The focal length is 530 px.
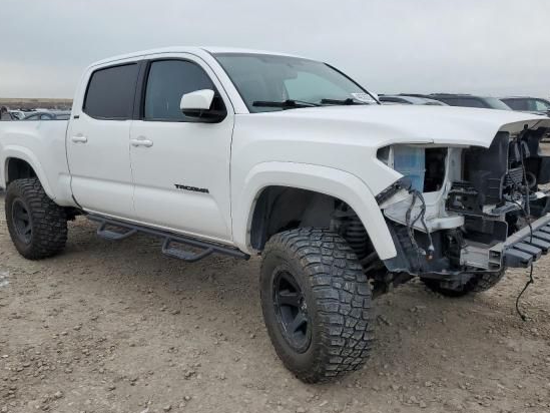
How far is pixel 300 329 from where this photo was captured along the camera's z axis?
3213 mm

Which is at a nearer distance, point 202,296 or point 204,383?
point 204,383

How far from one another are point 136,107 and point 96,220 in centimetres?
137

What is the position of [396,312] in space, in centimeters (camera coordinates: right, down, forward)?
(97, 84, 417)

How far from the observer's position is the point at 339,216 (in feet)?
10.1

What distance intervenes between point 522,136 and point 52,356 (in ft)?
11.0

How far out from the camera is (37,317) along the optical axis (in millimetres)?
4166

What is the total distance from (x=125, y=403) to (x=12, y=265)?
3176 mm

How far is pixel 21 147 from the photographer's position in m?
5.48

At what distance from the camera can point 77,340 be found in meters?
3.77

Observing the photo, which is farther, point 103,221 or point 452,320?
point 103,221

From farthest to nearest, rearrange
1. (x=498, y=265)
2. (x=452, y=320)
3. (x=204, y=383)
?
(x=452, y=320)
(x=204, y=383)
(x=498, y=265)

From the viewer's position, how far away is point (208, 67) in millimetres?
3656

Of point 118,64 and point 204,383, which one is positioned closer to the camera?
point 204,383

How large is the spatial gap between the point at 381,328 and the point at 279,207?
4.08ft

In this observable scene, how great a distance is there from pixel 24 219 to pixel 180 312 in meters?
2.49

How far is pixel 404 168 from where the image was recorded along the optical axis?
8.99 ft

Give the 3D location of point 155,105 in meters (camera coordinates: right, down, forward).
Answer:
(-0.92, -0.78, 4.09)

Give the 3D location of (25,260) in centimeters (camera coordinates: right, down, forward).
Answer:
(-266, 57, 565)

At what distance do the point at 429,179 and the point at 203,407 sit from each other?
1775 millimetres

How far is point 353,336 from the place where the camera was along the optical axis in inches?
110

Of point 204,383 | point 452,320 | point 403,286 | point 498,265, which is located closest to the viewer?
point 498,265

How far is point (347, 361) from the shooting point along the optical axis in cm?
286
